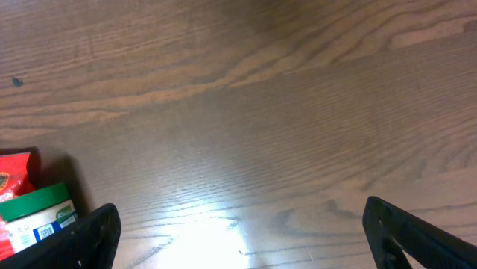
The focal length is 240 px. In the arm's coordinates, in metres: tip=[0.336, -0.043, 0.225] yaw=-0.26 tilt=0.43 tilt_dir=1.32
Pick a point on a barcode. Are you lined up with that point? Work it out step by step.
Barcode: pixel (45, 229)
Spot straight below the gripper: (237, 159)
Offset right in the picture ≈ -0.220 m
Offset up in the picture ≈ -0.076 m
Picture right, in the arm's axes = (cos(yaw), sin(yaw)) = (cos(-0.26), sin(-0.26)) = (0.966, -0.257)
Picture up, in the arm's axes = (-sin(yaw), cos(yaw)) = (0.257, 0.966)
Move = offset right × picture right + offset up × picture up = -0.220 × (0.966, -0.257) + (-0.076) × (0.257, 0.966) = (-0.232, -0.017) m
New position = tip + move = (0.336, -0.043) + (-0.232, -0.017) = (0.104, -0.060) m
Length of the move = √((-0.232)² + (-0.017)²) = 0.233 m
Lined up (within 0.02 m)? 0.233 ≥ 0.02, so no
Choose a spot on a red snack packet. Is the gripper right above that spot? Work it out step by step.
Red snack packet: pixel (16, 185)
Spot straight below the gripper: (237, 159)
Offset right in the picture ≈ -0.282 m
Offset up in the picture ≈ -0.034 m
Picture right, in the arm's axes = (cos(yaw), sin(yaw)) = (cos(-0.26), sin(-0.26)) = (0.966, -0.257)
Picture up, in the arm's axes = (-sin(yaw), cos(yaw)) = (0.257, 0.966)
Move = offset right × picture right + offset up × picture up = -0.282 × (0.966, -0.257) + (-0.034) × (0.257, 0.966) = (-0.281, 0.040) m
New position = tip + move = (0.336, -0.043) + (-0.281, 0.040) = (0.055, -0.003) m
Length of the move = √((-0.281)² + 0.040²) = 0.284 m
Lined up (within 0.02 m)? 0.284 ≥ 0.02, so no
